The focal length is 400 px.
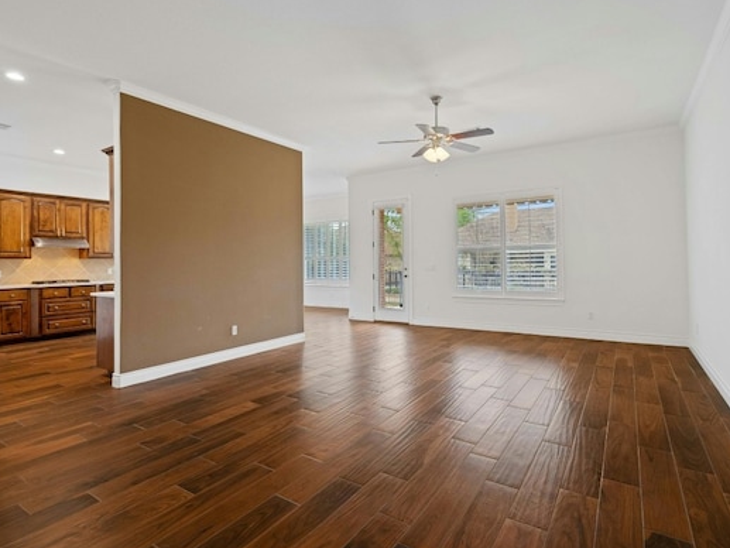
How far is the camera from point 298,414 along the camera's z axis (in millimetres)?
3180

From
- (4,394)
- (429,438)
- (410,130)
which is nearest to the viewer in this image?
(429,438)

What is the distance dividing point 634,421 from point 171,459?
125 inches

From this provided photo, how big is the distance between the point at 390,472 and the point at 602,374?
292 centimetres

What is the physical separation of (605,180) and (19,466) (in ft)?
22.7

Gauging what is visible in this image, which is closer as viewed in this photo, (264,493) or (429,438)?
(264,493)

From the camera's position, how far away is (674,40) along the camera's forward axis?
3.18 meters

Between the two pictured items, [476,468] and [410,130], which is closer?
[476,468]

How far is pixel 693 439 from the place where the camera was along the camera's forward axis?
254cm

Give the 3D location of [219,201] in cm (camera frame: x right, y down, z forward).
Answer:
(-175, -88, 498)

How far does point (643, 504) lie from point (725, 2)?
3.30 metres

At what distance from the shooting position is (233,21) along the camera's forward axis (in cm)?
303

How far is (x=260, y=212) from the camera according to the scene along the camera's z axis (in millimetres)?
5515

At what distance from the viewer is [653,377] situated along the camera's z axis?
3.89m

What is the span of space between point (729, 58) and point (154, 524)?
4.76 meters

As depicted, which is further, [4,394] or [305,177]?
[305,177]

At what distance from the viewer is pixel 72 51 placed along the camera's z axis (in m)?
3.48

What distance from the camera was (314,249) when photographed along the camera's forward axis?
11.1 meters

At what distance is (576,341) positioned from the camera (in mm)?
5779

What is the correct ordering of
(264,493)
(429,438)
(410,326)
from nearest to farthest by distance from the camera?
(264,493)
(429,438)
(410,326)

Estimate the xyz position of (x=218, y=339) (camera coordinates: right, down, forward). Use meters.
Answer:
(-1.77, 0.80, 4.98)

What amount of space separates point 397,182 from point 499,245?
234cm

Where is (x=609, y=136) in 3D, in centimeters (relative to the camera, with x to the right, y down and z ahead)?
(354, -199, 566)
